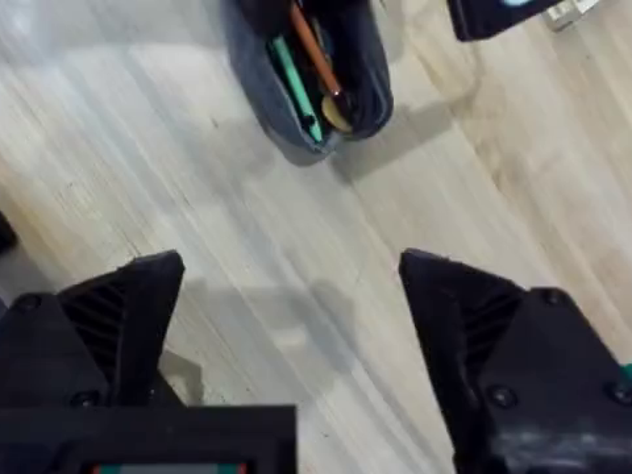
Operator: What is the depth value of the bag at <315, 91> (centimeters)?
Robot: 43.4 centimeters
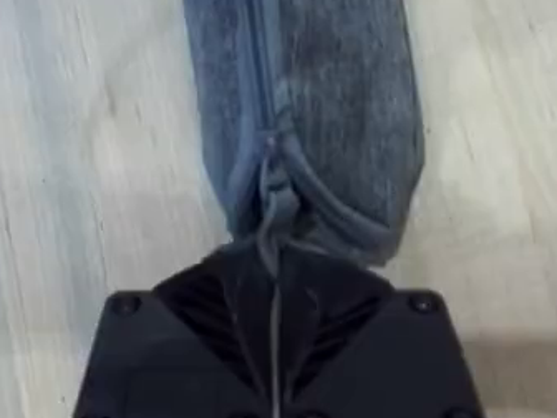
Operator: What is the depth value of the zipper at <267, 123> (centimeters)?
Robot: 20.1 centimeters
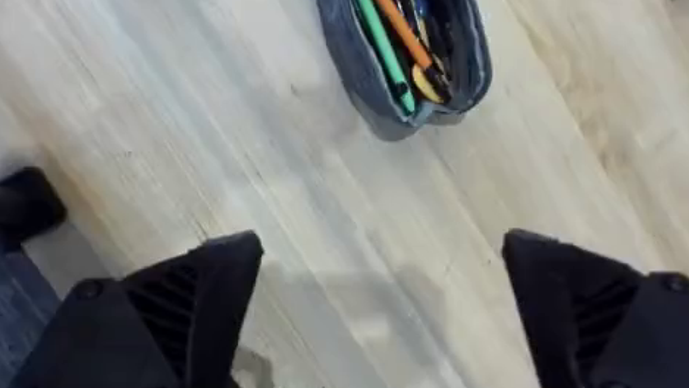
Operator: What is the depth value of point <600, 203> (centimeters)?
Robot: 49.3 centimeters
